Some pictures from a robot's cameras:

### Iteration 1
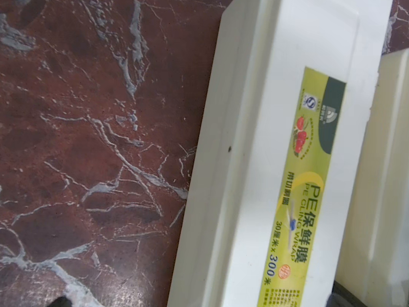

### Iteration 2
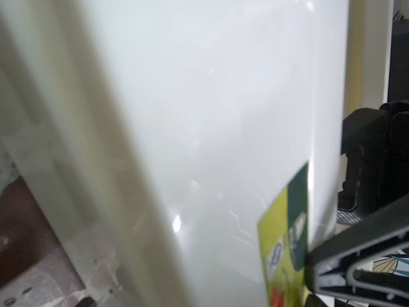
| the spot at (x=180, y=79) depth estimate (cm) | 4.1 |
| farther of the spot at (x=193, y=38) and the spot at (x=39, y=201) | spot at (x=39, y=201) |
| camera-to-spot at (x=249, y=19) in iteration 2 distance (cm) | 4.7 |
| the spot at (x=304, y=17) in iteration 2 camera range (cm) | 5.7 |
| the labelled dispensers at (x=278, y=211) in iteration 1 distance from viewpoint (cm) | 13.8 |
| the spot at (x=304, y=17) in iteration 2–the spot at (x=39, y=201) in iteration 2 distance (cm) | 10.4 |
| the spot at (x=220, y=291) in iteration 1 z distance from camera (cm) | 13.1 |
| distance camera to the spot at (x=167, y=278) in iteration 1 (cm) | 21.1 |
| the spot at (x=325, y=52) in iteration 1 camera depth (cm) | 14.2 |
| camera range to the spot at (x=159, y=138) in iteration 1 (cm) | 20.4 |
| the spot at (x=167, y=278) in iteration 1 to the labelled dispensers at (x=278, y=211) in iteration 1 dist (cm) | 12.4 |
